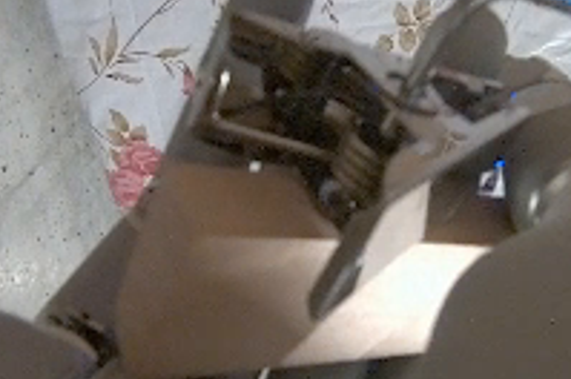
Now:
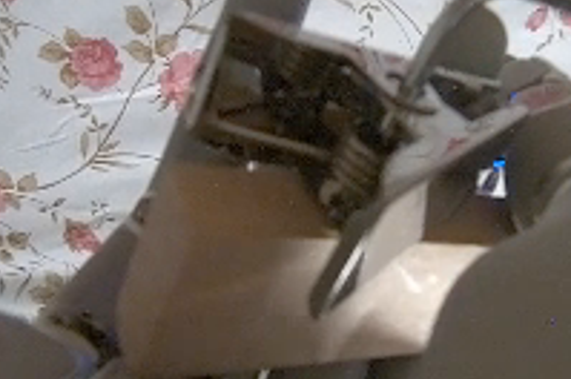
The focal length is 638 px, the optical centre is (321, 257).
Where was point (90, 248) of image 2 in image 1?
hidden
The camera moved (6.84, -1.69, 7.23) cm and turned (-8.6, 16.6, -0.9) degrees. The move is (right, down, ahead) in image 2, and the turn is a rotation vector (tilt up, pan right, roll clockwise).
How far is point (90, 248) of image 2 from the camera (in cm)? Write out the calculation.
Same point in image 1: hidden, so can't triangulate
Depth ≈ 72.8 cm
